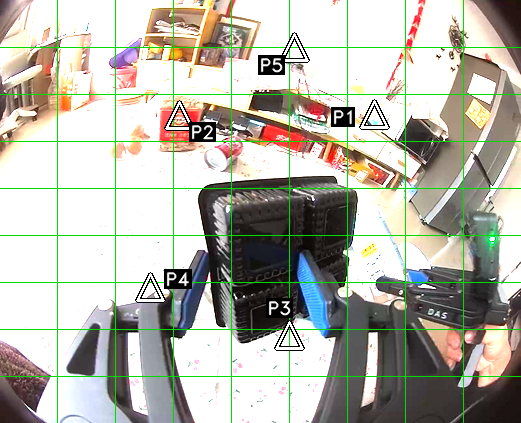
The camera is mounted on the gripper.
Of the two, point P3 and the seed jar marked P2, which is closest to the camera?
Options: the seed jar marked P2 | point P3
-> point P3
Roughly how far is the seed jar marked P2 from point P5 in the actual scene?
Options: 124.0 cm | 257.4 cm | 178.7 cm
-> 124.0 cm
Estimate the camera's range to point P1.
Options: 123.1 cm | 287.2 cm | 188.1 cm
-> 123.1 cm
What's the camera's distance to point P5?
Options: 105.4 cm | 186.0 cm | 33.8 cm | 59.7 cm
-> 105.4 cm
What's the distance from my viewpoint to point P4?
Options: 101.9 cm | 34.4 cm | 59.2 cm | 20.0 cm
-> 20.0 cm
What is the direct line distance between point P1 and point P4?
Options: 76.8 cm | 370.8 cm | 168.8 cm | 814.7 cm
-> 168.8 cm
